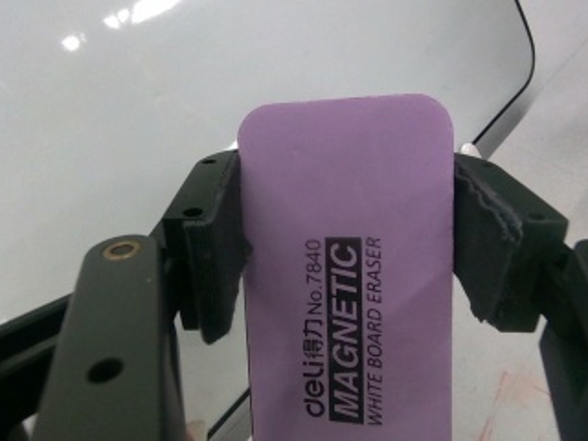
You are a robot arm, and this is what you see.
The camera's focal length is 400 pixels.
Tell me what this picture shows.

A black gripper holds a purple Deli whiteboard eraser in front of a glossy white surface, with a thin black line curving at the upper right.

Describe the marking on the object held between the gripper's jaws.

It has black printed text and Chinese characters running sideways, with the word "MAGNETIC" in light letters on a black block.

Camera-to-purple rectangular magnetic whiteboard eraser at [348, 267] range? Tell me briefly.

Depth: 3.8 inches.

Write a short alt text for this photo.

A purple Deli magnetic whiteboard eraser held between the black jaws of a gripper.

Taking depth into account, what's the distance between the point at [550, 171] and the purple rectangular magnetic whiteboard eraser at [348, 267]? Tell me briefly.

Approximately 9.6 inches.

